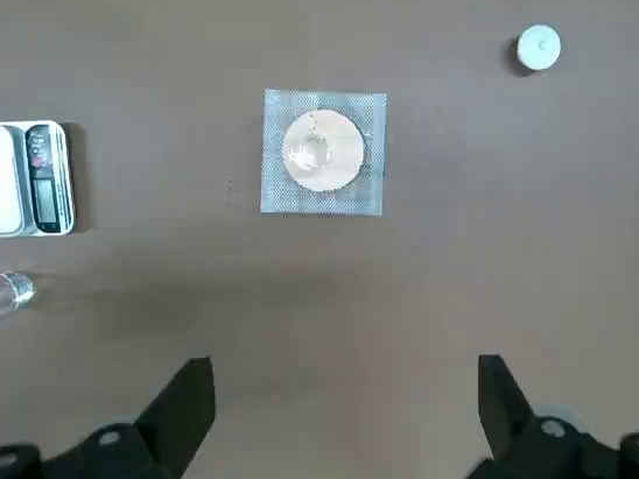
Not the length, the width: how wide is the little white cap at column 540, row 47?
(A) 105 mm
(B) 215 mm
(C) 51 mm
C
